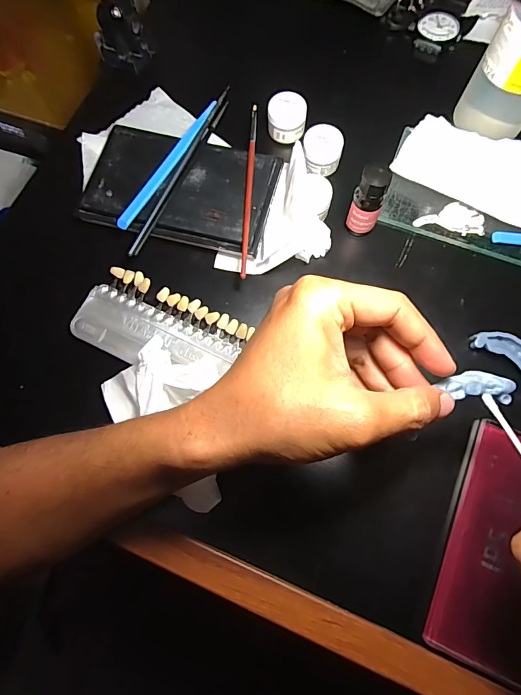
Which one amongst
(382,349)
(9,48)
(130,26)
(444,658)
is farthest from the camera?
(9,48)

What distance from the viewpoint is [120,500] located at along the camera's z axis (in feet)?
0.675

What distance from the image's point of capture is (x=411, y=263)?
12.62 inches

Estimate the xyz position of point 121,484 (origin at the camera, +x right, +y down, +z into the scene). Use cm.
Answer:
(-6.9, 6.9, 19.4)

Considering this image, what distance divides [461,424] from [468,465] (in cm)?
2.8

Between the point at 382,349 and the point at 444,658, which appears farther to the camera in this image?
the point at 444,658

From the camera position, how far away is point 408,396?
18.7 cm

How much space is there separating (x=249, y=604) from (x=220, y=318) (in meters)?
0.196

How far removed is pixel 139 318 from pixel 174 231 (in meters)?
0.076

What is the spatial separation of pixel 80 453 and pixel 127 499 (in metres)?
0.036

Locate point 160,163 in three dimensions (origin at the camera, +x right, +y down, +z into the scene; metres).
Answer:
(-0.082, -0.152, 0.319)

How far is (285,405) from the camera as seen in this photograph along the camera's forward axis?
0.172m

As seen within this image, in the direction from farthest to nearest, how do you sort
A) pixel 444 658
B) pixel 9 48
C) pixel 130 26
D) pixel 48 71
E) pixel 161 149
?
pixel 48 71, pixel 9 48, pixel 130 26, pixel 161 149, pixel 444 658

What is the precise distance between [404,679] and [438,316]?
24.3 centimetres

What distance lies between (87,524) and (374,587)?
0.185 metres

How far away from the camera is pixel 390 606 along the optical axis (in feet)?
0.821

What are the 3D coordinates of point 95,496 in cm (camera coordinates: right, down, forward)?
(-8.5, 7.7, 20.1)

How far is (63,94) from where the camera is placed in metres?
0.512

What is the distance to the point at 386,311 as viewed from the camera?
19.1 centimetres

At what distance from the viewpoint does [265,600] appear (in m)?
0.251

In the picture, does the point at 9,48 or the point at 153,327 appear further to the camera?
the point at 9,48

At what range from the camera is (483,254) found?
0.318m

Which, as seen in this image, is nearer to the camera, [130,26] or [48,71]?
[130,26]
